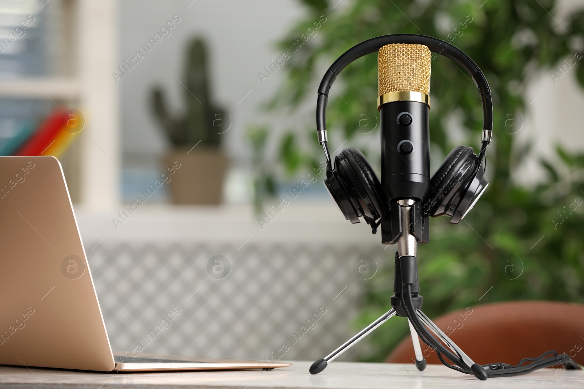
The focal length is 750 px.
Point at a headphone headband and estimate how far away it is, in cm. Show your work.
Location: (404, 39)
Opposite edges: (322, 81), (483, 76)
Size in pixels = √((483 - 322)² + (81 - 76)²) = 161 px
Actual size ≈ 16.4 cm
Depth = focal length × actual size / size in pixels = 750 × 16.4 / 161 = 76.4 cm
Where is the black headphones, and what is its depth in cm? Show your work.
Location: (444, 181)
Opposite edges: (374, 231), (420, 35)
Size in pixels = √((420 - 374)² + (231 - 35)²) = 201 px
Actual size ≈ 20.1 cm
Depth = focal length × actual size / size in pixels = 750 × 20.1 / 201 = 75.0 cm
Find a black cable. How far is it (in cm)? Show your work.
Location: (426, 332)
Opposite edges: (401, 287), (469, 373)
Size in pixels = √((469 - 401)² + (373 - 287)²) = 110 px
Actual size ≈ 10.4 cm
Depth = focal length × actual size / size in pixels = 750 × 10.4 / 110 = 70.9 cm
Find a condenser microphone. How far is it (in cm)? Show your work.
Location: (404, 120)
Opposite edges: (404, 44), (405, 198)
Size in pixels = √((405 - 404)² + (198 - 44)²) = 154 px
Actual size ≈ 15.1 cm
Depth = focal length × actual size / size in pixels = 750 × 15.1 / 154 = 73.5 cm
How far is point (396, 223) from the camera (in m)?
0.719
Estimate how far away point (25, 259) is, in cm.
66.5
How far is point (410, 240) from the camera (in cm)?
71.8
